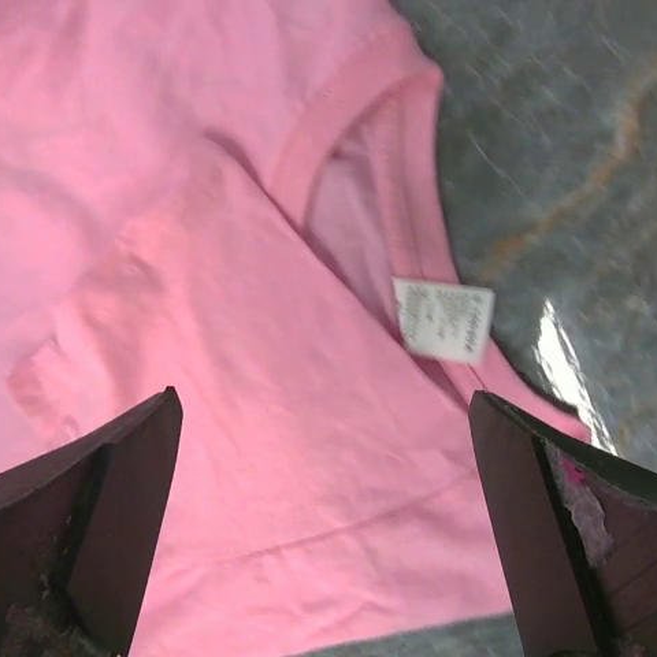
Estimate the offset from the camera to the small white neck label in centimetres, expressed along x right, y down, z forward. Answer: (4.7, -0.4, 22.1)
